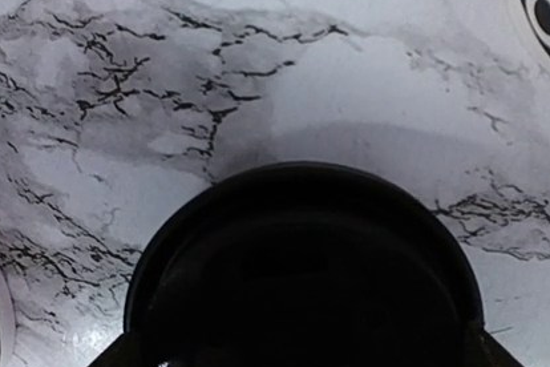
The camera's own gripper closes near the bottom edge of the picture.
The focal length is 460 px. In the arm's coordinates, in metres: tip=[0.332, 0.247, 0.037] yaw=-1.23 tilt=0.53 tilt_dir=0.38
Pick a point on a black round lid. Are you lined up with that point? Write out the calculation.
Black round lid: at (302, 303)
Where the gripper would land: (300, 359)
Error right in the picture: about 0.000 m
Error up in the picture: about 0.016 m
Picture right, in the arm's axes = (cos(yaw), sin(yaw)) = (cos(-1.23), sin(-1.23)) = (0.334, -0.942)
Picture up, in the arm's axes = (-sin(yaw), cos(yaw)) = (0.942, 0.334)
Move = error right * picture right + error up * picture up = 0.000 * (0.334, -0.942) + 0.016 * (0.942, 0.334) = (0.015, 0.005) m
New position = tip + move = (0.332, 0.247) + (0.015, 0.005) = (0.347, 0.252) m
Distance to move = sqrt(0.015^2 + 0.005^2) = 0.016 m
Lined up (within 0.02 m)? 0.016 < 0.02, so yes
